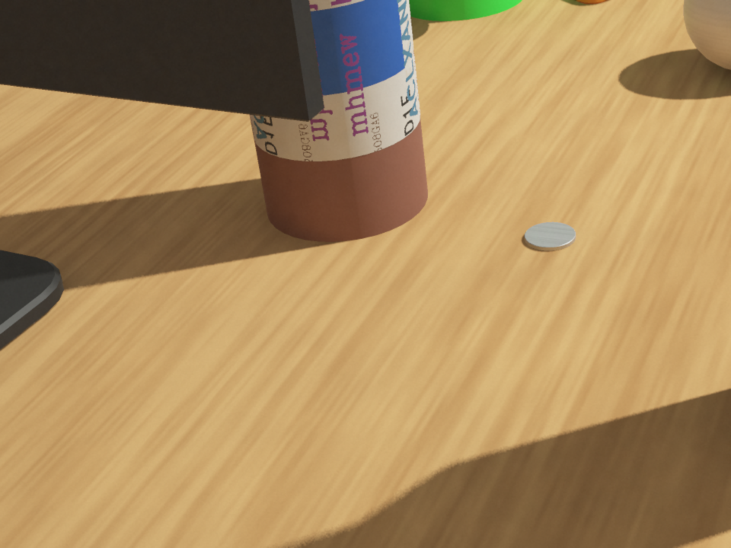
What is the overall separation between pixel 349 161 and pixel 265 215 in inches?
2.64

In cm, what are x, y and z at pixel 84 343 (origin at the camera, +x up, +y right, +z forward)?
(-2.8, -11.4, 51.2)

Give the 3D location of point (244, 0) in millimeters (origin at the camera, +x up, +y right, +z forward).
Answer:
(70, -31, 321)

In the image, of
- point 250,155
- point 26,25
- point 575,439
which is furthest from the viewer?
point 250,155

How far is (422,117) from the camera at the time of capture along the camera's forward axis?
2.175 ft

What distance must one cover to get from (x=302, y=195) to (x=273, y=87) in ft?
0.73

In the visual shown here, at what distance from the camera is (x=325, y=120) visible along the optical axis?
529 mm

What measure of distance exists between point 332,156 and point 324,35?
0.05m

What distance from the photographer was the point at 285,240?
56.6 cm

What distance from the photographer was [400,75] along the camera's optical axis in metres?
0.54

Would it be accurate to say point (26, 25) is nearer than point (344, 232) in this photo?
Yes

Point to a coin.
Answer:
[550,236]

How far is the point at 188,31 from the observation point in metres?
0.34

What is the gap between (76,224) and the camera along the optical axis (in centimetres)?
60.3

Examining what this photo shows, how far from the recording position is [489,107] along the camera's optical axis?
66.4 centimetres

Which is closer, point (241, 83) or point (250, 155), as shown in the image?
point (241, 83)

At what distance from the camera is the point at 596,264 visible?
51.8cm

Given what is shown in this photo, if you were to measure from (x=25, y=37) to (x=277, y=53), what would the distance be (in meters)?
0.09
